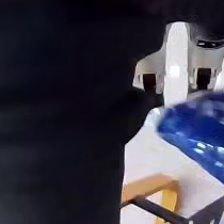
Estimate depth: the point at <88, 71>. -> Around 2.1 in.
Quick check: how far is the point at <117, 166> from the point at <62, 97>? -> About 0.9 in apart.
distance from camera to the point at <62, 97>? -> 2.1 in, roughly.
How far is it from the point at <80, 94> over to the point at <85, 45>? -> 0.3 in
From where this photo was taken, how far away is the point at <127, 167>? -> Close to 9.8 in.
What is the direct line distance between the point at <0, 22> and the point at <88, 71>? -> Looks like 0.5 in.
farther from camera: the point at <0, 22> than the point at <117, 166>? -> No.
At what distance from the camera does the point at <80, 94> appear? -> Depth: 2.1 in.
